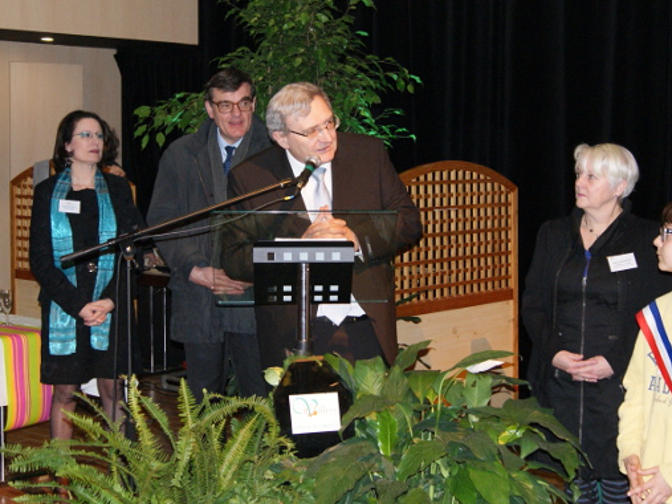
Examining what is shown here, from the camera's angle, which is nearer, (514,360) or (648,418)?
(648,418)

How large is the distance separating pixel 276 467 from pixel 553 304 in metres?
1.32

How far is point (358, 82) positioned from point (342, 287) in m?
2.83

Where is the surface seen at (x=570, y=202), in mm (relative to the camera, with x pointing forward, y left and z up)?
(5918, -1409, 299)

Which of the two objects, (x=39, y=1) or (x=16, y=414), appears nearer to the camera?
(x=16, y=414)

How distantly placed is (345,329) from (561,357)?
72cm

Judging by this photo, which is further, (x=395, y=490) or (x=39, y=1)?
(x=39, y=1)

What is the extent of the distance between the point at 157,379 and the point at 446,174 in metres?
2.79

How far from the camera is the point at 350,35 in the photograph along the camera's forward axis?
507 centimetres

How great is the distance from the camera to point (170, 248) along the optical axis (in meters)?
3.66

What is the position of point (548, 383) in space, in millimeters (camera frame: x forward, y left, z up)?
(3092, -664, -413)

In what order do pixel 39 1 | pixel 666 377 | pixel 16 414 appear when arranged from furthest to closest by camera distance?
pixel 39 1 → pixel 16 414 → pixel 666 377

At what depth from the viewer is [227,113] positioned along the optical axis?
3.61 m

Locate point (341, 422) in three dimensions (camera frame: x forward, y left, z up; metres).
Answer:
(2.19, -0.01, -0.38)

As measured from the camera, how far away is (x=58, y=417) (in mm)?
4043

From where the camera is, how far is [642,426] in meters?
2.66

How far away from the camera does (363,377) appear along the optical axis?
2244 mm

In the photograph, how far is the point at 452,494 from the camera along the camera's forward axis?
1996mm

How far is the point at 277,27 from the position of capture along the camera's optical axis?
4.86 metres

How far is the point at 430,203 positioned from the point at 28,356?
201 cm

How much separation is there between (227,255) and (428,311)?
8.37 feet

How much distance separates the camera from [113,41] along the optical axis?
8.11m

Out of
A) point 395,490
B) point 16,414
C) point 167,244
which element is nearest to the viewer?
point 395,490
